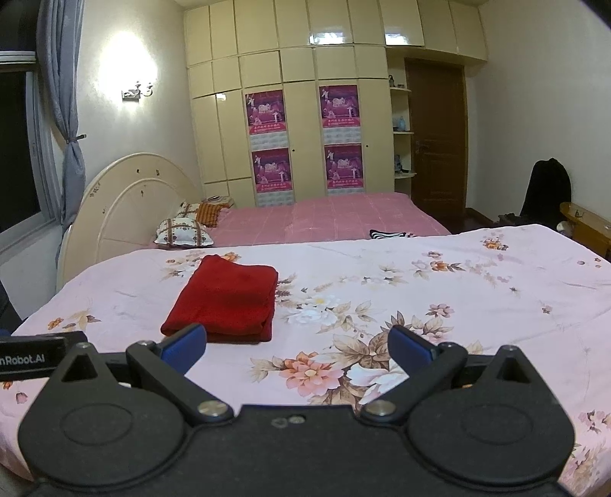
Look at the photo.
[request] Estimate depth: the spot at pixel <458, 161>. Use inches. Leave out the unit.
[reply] 125.5
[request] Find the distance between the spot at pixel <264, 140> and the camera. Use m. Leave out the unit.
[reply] 2.788
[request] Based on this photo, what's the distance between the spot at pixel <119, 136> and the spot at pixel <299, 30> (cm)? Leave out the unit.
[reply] 207.1
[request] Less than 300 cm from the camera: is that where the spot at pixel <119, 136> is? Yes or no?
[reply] yes
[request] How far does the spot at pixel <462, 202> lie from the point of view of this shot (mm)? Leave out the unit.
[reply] 3433
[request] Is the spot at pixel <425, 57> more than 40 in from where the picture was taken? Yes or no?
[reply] yes
